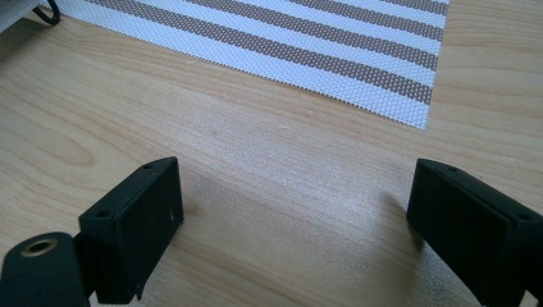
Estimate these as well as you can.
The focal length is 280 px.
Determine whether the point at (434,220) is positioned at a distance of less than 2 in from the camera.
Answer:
no
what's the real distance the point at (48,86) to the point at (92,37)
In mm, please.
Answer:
35 mm
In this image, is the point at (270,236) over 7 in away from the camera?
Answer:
no
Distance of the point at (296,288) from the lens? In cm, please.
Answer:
9.0 cm
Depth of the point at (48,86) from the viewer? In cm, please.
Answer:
13.1 cm
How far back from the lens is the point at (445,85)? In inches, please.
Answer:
5.2 in
